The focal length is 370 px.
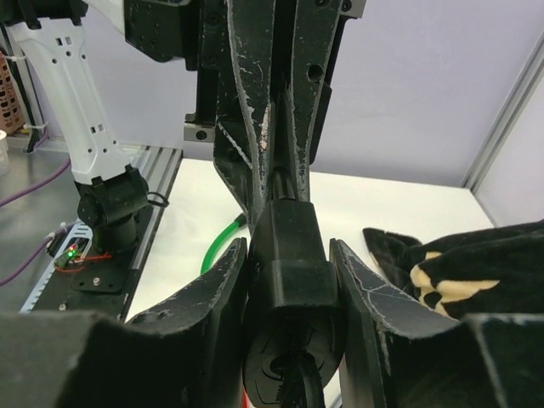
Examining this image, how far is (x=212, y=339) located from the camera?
7.4 cm

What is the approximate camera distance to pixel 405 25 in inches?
27.05

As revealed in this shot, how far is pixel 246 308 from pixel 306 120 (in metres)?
0.086

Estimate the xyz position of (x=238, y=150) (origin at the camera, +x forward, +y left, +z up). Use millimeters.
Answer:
(188, 17, 27)

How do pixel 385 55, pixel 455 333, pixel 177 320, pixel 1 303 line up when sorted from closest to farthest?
pixel 455 333, pixel 177 320, pixel 1 303, pixel 385 55

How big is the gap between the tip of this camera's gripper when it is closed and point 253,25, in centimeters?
9.5

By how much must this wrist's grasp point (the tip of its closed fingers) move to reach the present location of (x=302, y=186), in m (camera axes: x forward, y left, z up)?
(0.002, -0.004, 0.024)

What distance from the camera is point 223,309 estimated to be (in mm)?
85

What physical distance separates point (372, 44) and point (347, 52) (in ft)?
0.170

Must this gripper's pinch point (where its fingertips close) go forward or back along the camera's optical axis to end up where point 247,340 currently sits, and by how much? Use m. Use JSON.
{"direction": "back", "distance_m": 0.043}

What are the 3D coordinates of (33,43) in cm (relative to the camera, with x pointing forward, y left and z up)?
(41.8, 26.0, 17.5)

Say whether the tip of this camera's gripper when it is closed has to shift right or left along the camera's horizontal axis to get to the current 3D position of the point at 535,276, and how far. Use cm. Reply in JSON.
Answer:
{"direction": "right", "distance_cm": 30.2}

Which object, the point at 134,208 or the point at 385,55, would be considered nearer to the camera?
the point at 134,208

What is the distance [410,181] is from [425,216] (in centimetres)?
17.0

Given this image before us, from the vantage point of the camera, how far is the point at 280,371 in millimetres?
109

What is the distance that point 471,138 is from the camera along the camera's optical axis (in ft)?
2.750

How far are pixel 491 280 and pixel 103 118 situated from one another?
0.533 metres

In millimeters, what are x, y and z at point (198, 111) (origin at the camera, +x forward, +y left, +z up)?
(205, 40, 51)

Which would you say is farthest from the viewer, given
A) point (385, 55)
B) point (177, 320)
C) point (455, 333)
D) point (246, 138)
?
point (385, 55)

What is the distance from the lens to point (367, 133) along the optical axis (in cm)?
83.8

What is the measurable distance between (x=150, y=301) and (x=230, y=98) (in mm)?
436

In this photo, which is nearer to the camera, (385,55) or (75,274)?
(75,274)

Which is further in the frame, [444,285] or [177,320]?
[444,285]

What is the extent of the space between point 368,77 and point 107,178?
1.766 ft

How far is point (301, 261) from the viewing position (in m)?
0.111

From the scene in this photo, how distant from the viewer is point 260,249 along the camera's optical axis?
0.419 ft

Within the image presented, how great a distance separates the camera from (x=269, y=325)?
99mm
